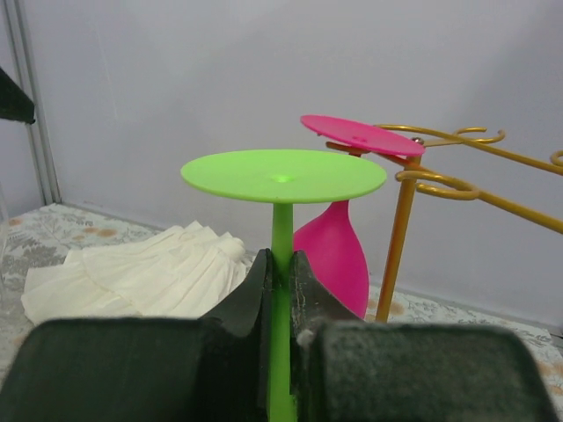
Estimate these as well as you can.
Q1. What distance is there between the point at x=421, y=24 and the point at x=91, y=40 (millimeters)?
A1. 637 millimeters

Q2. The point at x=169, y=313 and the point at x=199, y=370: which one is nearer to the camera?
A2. the point at x=199, y=370

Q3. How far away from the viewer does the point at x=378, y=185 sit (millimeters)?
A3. 113 millimeters

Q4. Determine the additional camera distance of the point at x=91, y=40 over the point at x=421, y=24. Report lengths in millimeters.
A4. 183 millimeters

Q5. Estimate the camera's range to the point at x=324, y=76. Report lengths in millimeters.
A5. 590 millimeters

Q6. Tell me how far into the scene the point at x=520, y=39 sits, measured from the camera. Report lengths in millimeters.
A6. 489 millimeters

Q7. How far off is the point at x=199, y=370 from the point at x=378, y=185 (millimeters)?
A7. 94 millimeters

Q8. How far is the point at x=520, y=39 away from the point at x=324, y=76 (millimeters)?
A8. 289 millimeters

